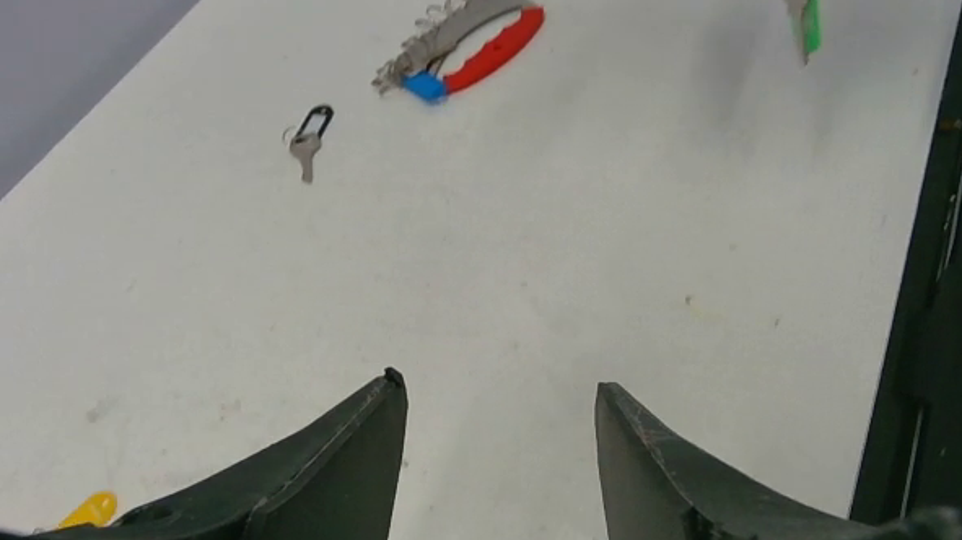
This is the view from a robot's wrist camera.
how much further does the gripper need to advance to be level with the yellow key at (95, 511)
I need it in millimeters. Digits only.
66
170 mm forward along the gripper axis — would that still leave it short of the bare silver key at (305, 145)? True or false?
true
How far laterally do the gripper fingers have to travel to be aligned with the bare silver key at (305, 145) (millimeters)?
left by 172
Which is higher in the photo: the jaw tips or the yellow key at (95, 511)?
the jaw tips
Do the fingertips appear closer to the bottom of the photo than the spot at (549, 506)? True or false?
false
